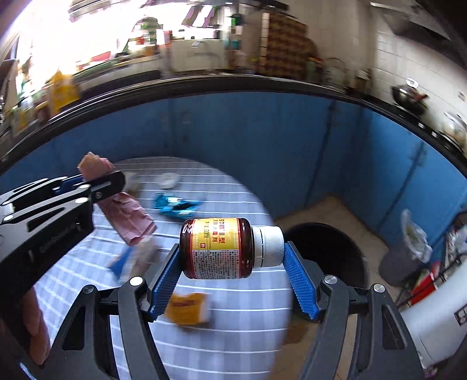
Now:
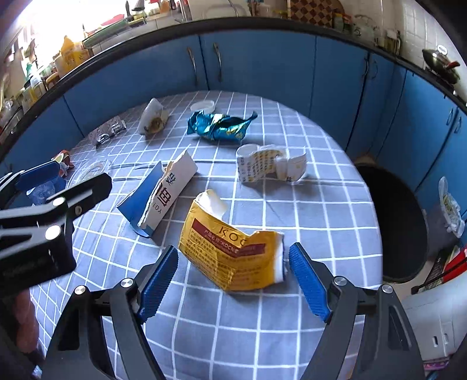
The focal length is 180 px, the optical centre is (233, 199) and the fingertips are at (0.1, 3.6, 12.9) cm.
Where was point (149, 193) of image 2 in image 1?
[125, 259]
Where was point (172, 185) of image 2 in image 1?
[142, 256]
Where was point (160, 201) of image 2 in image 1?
[134, 266]
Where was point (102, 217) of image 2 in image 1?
[92, 254]
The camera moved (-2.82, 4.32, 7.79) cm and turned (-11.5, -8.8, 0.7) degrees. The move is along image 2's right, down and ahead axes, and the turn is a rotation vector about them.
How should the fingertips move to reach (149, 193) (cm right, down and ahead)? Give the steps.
Match in image 1: (125, 259)
Lens distortion: too large to triangulate
Depth ≈ 14.9 cm
Right of the camera ≈ -7.5 cm
Down from the camera ≈ -0.5 cm
From the fingertips = (right, down, depth) − fingertips = (-7.5, -0.5, 14.9) − (0.1, 3.6, 12.9) = (-7.6, -4.1, 2.0) cm
Would the fingertips close on that exact spot? no
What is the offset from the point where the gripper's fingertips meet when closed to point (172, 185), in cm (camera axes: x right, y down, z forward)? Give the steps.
Match in image 1: (142, 256)
Lens distortion: too large to triangulate
Depth ≈ 15.1 cm
Right of the camera ≈ -5.4 cm
Down from the camera ≈ -1.2 cm
From the fingertips = (right, down, depth) − fingertips = (-5.4, -1.2, 15.1) − (0.1, 3.6, 12.9) = (-5.5, -4.8, 2.2) cm
Would the fingertips close on that exact spot? no
